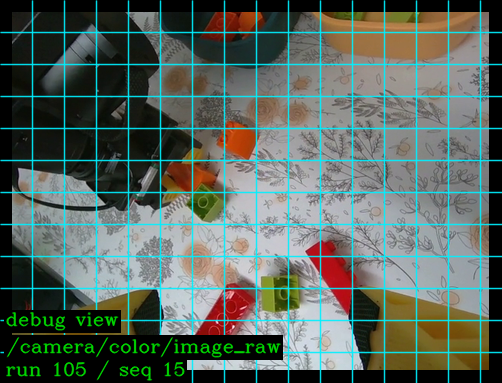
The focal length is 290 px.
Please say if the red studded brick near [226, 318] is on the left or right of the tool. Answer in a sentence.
In the photo, the red studded brick near [226, 318] is found to the left of the gripper.
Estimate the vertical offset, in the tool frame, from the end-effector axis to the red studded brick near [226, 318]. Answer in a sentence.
In the wrist camera image, the vertical offset of the red studded brick near [226, 318] from the gripper's pointing line is 6.5 inches down.
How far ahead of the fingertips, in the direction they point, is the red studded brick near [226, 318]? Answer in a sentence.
In the pointing direction, the distance still to close between the jaws and the red studded brick near [226, 318] is 5.5 inches.
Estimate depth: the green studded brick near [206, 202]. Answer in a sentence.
From where the picture was taken, the green studded brick near [206, 202] is about 13.2 inches away.
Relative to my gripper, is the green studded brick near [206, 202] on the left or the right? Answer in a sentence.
Horizontally, the green studded brick near [206, 202] is offset from the gripper to the left.
